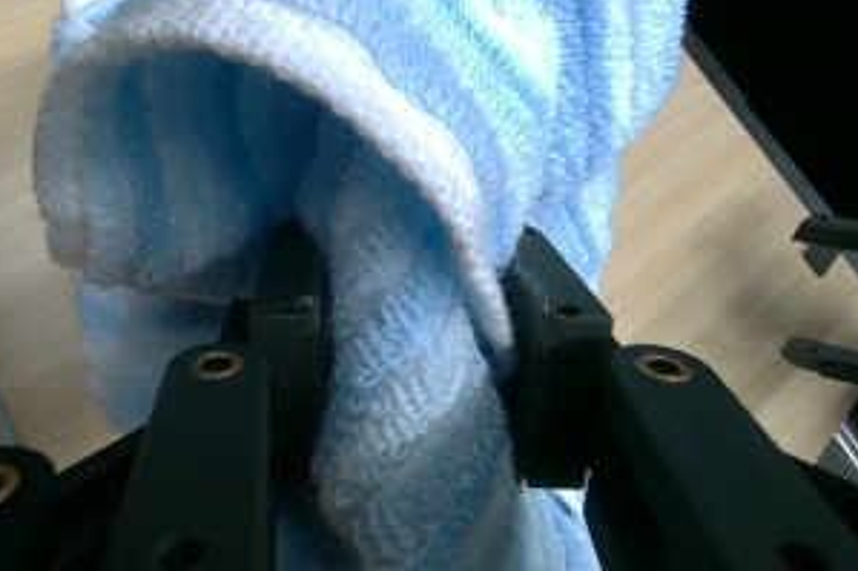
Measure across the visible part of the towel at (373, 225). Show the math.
True size ≈ 9.8 cm
Edge pixels: (47, 225), (609, 225)
Size in pixels = 609 - 47 = 562 px
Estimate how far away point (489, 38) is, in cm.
8.3
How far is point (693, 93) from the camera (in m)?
0.49
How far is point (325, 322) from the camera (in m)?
0.08
